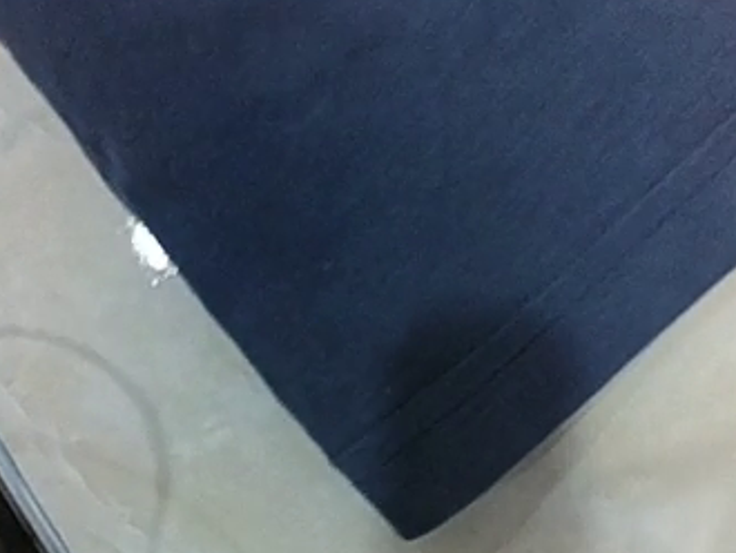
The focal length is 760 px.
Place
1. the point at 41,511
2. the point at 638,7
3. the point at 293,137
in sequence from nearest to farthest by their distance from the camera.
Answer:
the point at 638,7 → the point at 293,137 → the point at 41,511

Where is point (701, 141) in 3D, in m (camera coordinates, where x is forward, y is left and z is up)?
(0.140, -0.065, 0.028)

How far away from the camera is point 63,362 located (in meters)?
0.182

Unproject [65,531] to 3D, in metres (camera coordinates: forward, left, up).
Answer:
(0.189, 0.084, -0.068)

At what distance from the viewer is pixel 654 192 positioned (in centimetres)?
14.3

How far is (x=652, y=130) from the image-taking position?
142 millimetres

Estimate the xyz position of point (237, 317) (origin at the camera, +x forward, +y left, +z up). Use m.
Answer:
(0.168, 0.029, -0.009)

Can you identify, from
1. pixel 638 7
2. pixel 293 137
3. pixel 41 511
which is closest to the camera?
pixel 638 7

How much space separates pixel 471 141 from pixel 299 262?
0.044 meters

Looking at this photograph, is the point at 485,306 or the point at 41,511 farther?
the point at 41,511

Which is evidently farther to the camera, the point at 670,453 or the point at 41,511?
the point at 41,511

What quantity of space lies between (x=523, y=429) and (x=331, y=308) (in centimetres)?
4.8

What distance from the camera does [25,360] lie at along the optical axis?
0.185 m

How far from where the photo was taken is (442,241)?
155 millimetres

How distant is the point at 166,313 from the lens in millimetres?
173

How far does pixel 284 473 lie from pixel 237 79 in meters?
0.089

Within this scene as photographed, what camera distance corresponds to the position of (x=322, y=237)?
0.527 ft

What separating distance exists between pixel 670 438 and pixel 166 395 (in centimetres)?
11.5

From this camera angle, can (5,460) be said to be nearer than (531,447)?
No

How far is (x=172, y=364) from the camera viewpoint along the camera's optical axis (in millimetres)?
174

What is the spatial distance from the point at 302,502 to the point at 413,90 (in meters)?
0.095

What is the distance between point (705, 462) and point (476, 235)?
2.74 inches

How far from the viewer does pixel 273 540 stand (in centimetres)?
17.4
